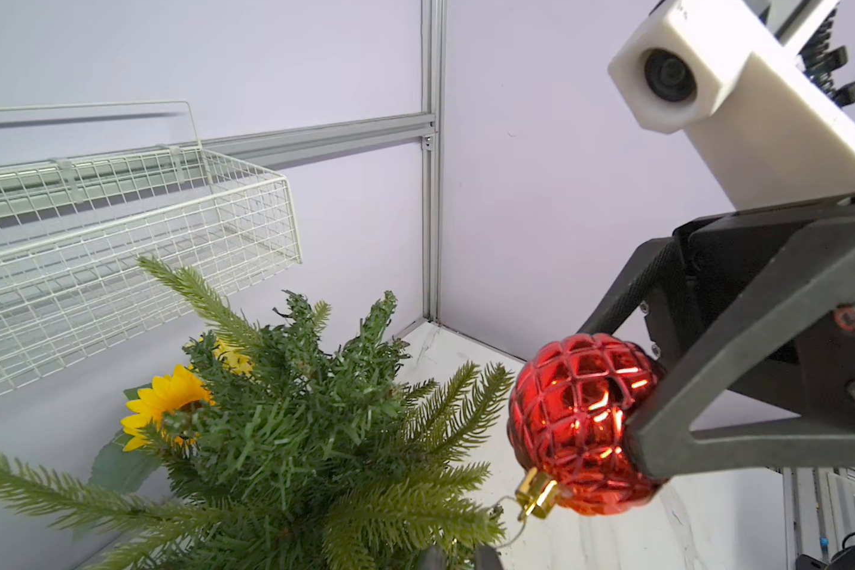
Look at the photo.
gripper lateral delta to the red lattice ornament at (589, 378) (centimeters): right by 3.8
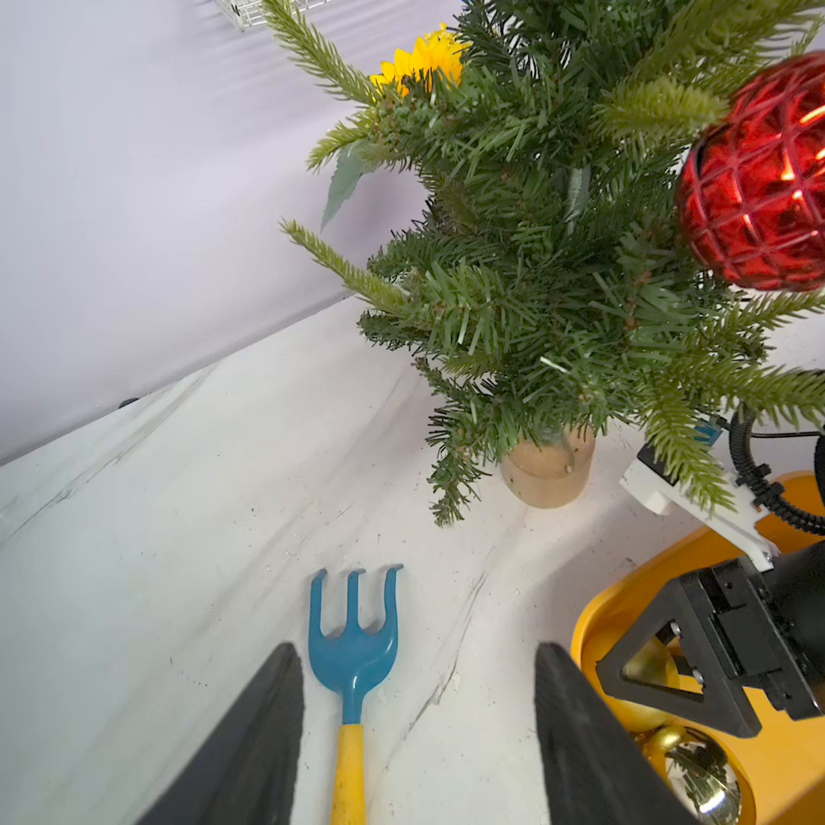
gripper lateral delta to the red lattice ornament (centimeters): right by 10.2
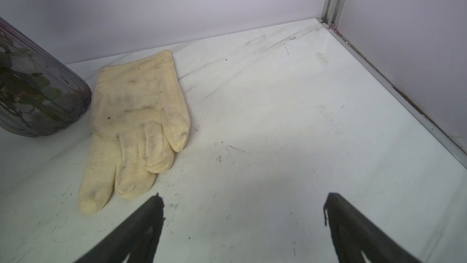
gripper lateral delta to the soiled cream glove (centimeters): left by 14.3
